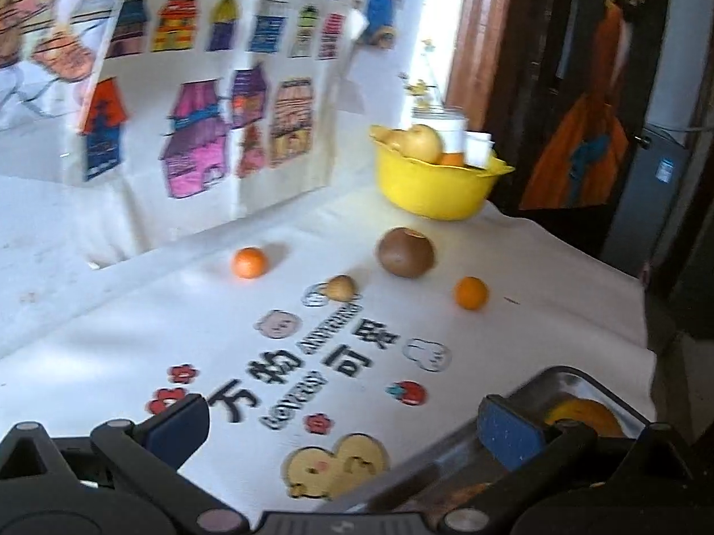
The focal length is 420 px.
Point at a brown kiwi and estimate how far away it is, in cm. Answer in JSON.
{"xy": [405, 252], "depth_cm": 43.9}
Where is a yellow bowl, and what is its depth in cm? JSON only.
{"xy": [436, 181], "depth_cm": 53.6}
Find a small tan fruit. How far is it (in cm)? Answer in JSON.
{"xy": [341, 287], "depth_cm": 39.9}
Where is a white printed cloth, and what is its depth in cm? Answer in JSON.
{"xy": [112, 357], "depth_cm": 29.5}
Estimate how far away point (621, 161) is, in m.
1.182
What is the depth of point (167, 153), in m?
0.340
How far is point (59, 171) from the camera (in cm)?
26.0
